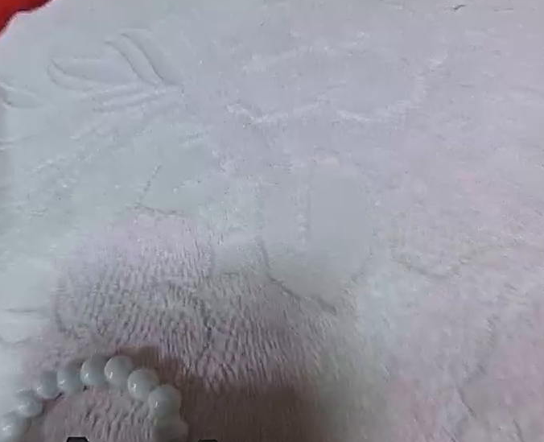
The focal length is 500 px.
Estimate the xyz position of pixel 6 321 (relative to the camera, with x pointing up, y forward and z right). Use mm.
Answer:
(-37, 168, -102)

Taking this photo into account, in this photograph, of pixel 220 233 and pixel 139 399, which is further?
pixel 220 233

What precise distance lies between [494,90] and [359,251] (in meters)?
0.102

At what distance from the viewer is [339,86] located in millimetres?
207

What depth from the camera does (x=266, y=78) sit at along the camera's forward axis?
0.728 feet

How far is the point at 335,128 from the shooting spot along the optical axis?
0.626 feet

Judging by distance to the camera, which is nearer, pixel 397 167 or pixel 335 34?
pixel 397 167

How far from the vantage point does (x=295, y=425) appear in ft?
0.409

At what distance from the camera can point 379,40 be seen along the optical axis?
22.3 centimetres

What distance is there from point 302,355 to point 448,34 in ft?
0.566

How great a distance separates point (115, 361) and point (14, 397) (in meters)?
0.043

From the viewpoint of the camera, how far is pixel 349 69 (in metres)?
0.213

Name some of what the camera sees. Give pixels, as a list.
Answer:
- white bead bracelet [104, 409]

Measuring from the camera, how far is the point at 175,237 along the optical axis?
6.84 inches

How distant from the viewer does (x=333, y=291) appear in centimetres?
14.8

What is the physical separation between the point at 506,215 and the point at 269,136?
0.308 ft

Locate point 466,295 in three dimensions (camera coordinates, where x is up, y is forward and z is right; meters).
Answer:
(-0.019, 0.140, 0.059)

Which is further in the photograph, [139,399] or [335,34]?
[335,34]
